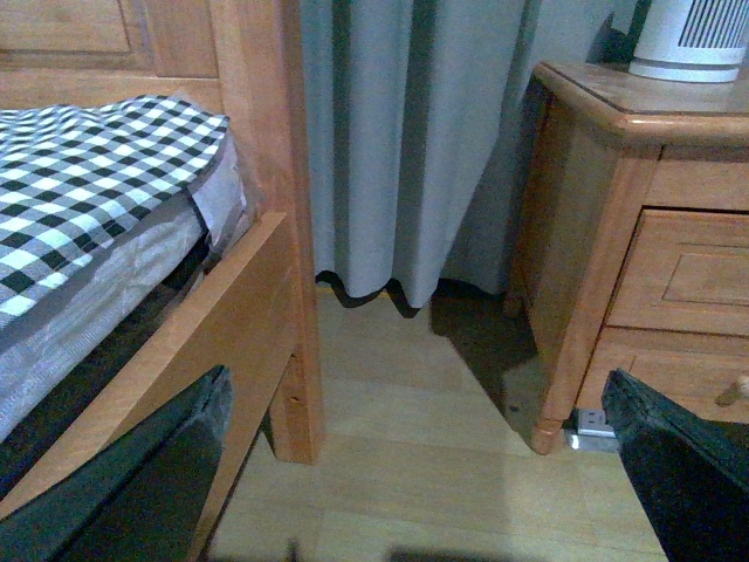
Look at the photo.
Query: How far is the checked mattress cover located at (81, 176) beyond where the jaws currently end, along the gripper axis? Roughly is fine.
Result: 20 cm.
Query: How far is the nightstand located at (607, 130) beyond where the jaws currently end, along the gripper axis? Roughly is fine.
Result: 37 cm.
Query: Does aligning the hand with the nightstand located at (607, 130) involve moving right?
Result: Yes.
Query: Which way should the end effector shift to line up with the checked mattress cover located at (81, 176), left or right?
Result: Left.
